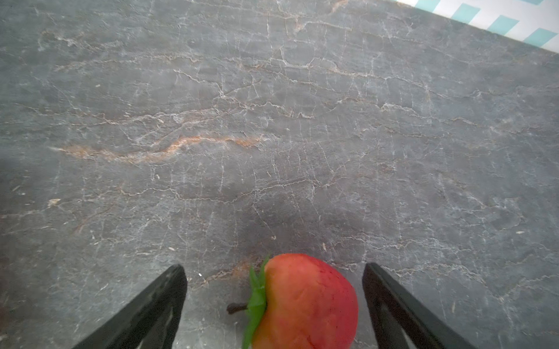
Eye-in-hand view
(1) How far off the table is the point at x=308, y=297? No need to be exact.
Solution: It's 49mm up.
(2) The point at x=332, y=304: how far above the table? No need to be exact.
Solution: It's 45mm up.
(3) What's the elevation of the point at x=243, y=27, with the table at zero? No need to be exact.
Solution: Its height is 0mm.
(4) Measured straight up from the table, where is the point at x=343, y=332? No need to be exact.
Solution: Its height is 41mm.
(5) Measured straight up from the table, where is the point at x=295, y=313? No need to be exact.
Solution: Its height is 49mm.
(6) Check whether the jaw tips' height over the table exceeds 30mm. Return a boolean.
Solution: true
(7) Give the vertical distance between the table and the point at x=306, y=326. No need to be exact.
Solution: Its height is 49mm.
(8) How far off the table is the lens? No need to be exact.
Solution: It's 163mm up.
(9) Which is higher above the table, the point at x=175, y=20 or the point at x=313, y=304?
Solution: The point at x=313, y=304 is higher.
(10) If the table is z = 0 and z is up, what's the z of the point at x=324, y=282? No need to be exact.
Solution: Its height is 45mm.
